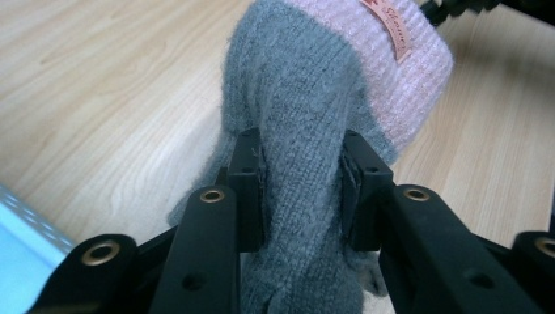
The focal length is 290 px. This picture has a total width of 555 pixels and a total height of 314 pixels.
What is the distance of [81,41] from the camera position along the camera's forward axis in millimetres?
251

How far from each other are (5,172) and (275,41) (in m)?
0.22

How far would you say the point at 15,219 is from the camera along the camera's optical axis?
103 millimetres

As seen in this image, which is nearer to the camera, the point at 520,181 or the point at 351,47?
the point at 351,47

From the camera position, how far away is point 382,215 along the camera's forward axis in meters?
0.08

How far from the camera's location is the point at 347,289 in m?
0.08

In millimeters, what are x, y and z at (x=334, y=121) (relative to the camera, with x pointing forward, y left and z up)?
(89, -18, 11)

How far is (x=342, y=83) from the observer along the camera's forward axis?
0.303ft

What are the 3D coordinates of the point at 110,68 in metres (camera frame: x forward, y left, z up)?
(0.241, 0.143, 0.076)

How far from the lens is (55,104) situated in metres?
0.22

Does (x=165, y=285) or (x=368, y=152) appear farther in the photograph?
(x=368, y=152)

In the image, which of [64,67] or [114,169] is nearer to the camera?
[114,169]

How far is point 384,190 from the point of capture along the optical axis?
0.08 metres

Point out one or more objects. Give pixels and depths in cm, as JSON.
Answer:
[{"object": "grey knit", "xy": [301, 123], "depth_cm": 8.7}, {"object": "pink cuff", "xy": [405, 72], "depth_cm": 11.7}]

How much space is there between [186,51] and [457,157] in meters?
0.25

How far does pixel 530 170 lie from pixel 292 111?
0.26 meters

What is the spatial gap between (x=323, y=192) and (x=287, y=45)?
4.9 centimetres

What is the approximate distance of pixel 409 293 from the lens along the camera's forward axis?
0.06 m
